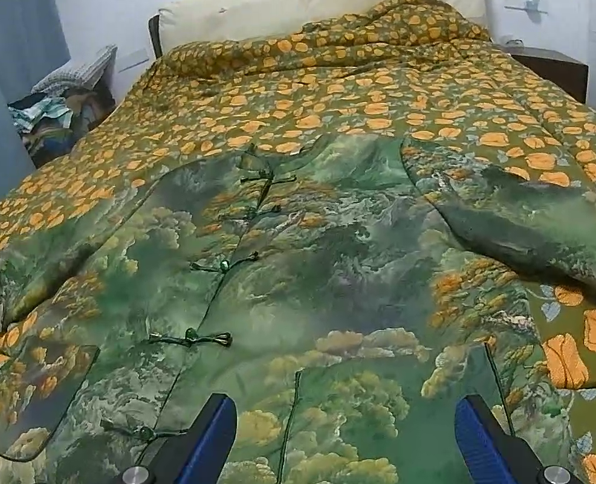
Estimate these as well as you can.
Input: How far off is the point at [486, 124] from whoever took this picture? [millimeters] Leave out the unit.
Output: 583
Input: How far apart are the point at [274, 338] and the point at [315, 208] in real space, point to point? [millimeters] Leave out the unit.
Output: 185
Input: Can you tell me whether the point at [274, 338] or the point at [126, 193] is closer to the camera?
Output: point at [274, 338]
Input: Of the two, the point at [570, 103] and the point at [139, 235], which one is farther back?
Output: point at [570, 103]
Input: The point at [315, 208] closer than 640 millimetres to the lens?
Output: yes
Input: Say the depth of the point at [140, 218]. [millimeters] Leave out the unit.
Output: 494
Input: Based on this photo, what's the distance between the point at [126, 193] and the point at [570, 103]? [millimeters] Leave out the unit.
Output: 900
